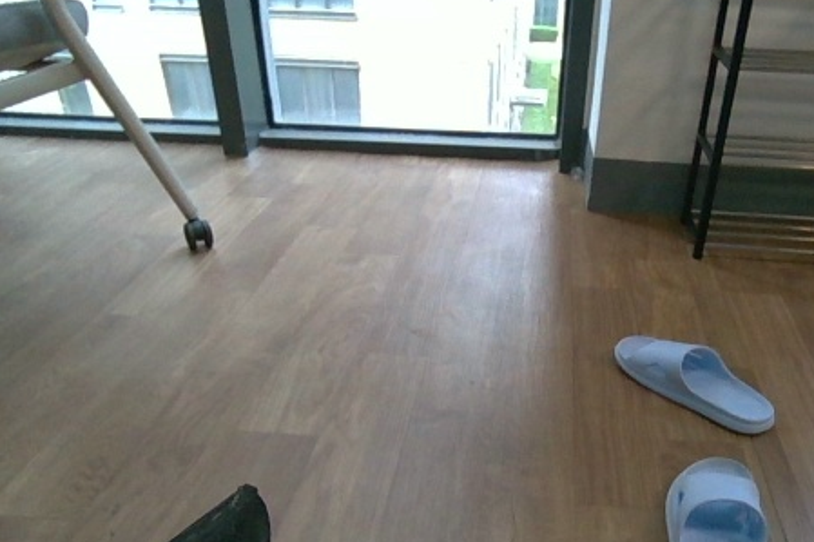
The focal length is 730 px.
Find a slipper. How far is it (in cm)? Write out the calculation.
Pixel: (691, 376)
Endpoints: (623, 341), (772, 415)
Apparent size = sqrt((772 - 623)^2 + (415 - 341)^2) = 166 px
True size: about 22.6 cm
Distance from the camera = focal length * true size / apparent size = 730 * 22.6 / 166 = 99.4 cm
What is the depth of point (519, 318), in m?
1.157
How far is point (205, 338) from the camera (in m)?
1.087
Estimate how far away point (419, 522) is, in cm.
77.4
